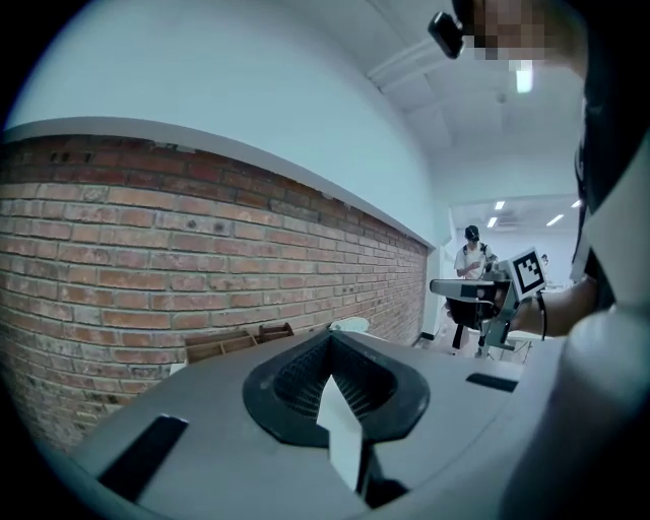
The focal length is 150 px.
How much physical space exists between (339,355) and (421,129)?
9.311 ft

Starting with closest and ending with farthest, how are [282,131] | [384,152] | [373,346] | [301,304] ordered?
[373,346] < [282,131] < [301,304] < [384,152]

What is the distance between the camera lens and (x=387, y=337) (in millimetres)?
1190

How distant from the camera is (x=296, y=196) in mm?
609

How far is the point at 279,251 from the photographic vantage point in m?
0.567

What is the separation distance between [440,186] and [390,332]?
2.297m

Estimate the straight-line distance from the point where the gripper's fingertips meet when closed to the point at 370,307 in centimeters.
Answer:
95.9

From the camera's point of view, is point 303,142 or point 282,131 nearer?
point 282,131

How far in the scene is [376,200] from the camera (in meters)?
0.780

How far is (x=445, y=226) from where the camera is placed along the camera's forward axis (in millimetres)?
1885

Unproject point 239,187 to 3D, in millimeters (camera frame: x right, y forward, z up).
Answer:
(-298, 456, 246)

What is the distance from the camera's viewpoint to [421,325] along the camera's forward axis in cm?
199.7

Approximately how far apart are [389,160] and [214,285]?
123.2cm

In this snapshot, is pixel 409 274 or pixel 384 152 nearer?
pixel 384 152

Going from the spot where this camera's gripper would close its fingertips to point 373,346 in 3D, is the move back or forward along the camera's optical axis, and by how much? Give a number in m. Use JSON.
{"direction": "back", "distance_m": 0.026}

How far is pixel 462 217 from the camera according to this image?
3.928m

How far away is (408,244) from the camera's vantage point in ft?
4.866

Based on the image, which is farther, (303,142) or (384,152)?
(384,152)

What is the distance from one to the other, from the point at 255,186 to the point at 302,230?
250mm

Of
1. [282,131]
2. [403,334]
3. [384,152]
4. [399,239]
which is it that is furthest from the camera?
[403,334]

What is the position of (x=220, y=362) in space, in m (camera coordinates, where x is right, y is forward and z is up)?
(-0.059, 0.067, -0.059)

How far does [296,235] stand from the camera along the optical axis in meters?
0.614

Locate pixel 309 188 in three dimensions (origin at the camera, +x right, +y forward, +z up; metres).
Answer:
(-0.076, 0.651, 0.318)

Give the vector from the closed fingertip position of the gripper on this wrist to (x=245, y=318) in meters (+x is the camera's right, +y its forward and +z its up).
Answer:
(-0.287, 0.363, -0.153)

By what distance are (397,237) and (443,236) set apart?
124.6 cm

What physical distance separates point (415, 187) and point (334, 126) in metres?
1.150

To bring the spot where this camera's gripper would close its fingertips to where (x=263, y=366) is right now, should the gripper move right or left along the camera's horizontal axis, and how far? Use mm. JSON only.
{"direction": "left", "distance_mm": 40}
